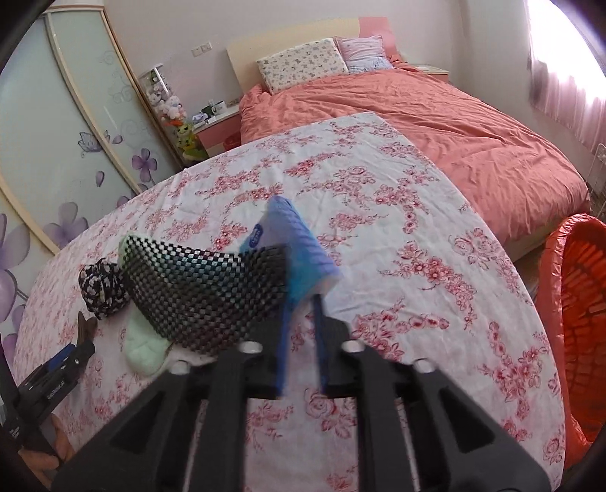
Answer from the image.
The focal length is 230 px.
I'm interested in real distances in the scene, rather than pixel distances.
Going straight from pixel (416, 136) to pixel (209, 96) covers 1.91 m.
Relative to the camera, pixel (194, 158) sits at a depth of 1.98 m.
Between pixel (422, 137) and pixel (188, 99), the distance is 2.05 m.
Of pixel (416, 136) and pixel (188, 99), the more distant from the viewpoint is pixel (188, 99).
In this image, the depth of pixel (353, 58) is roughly 1.45 m.
